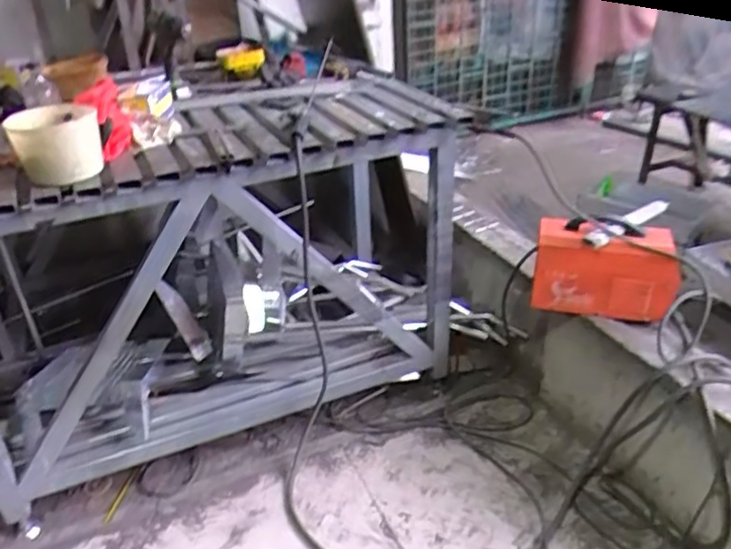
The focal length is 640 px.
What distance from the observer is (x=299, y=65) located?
1800 millimetres

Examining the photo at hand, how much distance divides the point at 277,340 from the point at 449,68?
5.060 feet

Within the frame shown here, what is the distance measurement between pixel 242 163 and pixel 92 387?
0.637 m

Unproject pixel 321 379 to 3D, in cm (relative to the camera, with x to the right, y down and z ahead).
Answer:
(-11.7, 27.8, 167.2)

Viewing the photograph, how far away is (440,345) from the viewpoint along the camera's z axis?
1929 mm

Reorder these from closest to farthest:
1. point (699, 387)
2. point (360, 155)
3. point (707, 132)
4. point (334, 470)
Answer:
point (699, 387), point (360, 155), point (334, 470), point (707, 132)

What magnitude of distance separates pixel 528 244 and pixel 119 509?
1313 mm

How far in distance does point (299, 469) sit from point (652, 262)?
1010 millimetres

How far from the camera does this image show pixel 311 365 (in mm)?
1676

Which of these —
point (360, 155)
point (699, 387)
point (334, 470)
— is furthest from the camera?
point (334, 470)

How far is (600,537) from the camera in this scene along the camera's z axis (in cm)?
146.4

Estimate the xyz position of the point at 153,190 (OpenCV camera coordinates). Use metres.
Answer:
(-0.413, -0.164, 1.231)

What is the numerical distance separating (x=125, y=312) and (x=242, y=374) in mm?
404

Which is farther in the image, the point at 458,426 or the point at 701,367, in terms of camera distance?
the point at 458,426

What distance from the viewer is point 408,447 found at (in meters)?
1.733

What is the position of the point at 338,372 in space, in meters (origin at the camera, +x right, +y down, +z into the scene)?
(-0.074, 0.263, 1.717)

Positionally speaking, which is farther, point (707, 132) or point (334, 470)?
point (707, 132)

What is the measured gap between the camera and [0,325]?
180.3cm

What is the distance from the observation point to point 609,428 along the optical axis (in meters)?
1.596

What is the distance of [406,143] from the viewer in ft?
4.633

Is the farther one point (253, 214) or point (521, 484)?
point (521, 484)

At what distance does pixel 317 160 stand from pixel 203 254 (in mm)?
783

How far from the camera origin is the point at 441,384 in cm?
190.8
